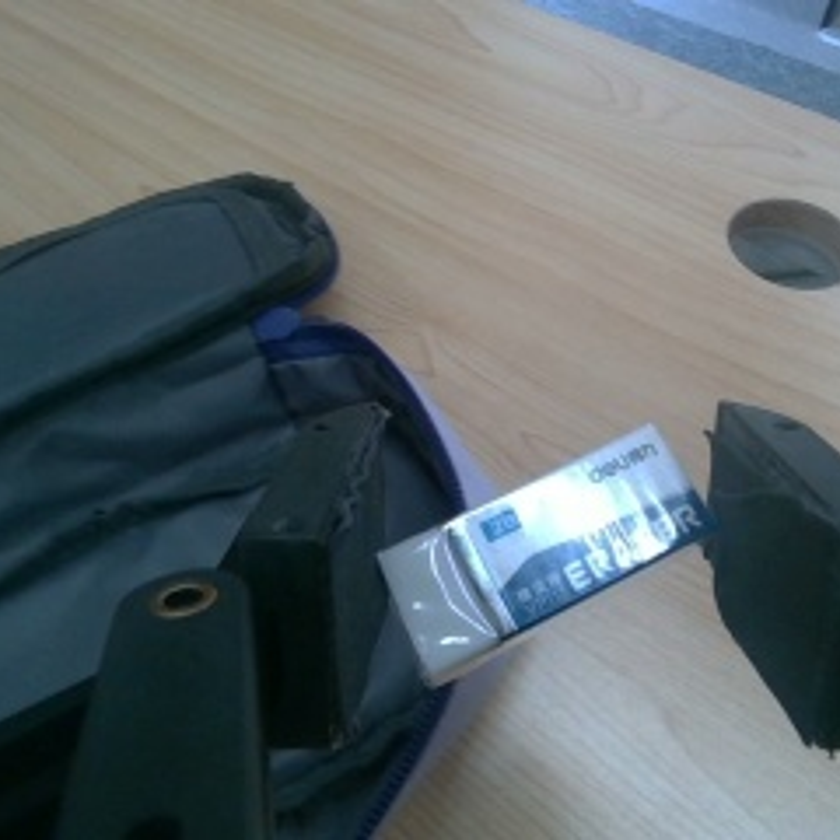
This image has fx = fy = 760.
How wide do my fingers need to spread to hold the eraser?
15 mm
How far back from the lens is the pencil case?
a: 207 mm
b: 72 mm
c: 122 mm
a
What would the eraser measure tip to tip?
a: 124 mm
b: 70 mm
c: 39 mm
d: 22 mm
c
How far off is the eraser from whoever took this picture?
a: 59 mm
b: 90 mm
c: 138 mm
b
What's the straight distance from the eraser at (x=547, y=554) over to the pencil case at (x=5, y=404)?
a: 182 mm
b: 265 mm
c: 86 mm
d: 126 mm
a
